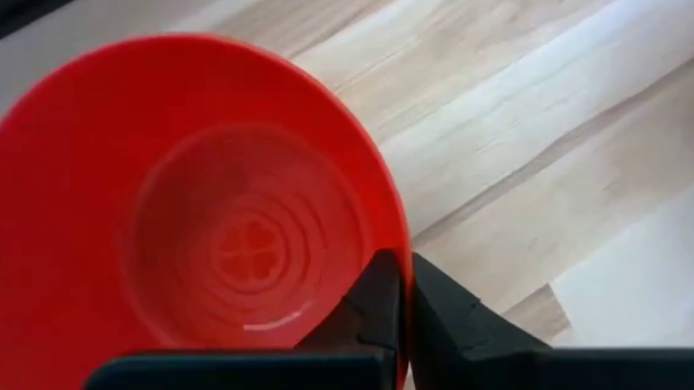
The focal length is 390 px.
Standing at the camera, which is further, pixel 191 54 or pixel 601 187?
pixel 601 187

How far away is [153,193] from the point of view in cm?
13.7

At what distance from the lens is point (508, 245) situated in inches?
6.11

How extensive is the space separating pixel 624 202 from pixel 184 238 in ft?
0.579

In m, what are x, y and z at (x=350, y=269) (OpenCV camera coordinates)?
(0.001, 0.026, 0.137)

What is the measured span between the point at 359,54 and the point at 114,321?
0.413 feet

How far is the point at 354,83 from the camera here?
0.148 m

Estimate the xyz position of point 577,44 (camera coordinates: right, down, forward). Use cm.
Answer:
(9.4, -6.1, 15.4)

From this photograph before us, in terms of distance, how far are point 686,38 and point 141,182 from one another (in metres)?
0.223

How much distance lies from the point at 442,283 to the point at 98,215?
0.368ft

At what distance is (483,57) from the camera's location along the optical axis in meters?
0.151

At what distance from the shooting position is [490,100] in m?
0.152

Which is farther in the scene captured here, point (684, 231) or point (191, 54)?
point (684, 231)

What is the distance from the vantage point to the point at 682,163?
16.1cm

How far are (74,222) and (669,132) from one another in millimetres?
228

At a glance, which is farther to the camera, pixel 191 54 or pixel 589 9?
pixel 589 9

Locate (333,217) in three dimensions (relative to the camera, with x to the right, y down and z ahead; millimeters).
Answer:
(-4, 8, 137)

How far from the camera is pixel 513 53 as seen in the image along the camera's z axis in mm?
152

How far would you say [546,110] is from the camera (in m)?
0.154

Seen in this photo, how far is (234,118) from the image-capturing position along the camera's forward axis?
130 millimetres

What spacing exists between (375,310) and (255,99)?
3.21 inches
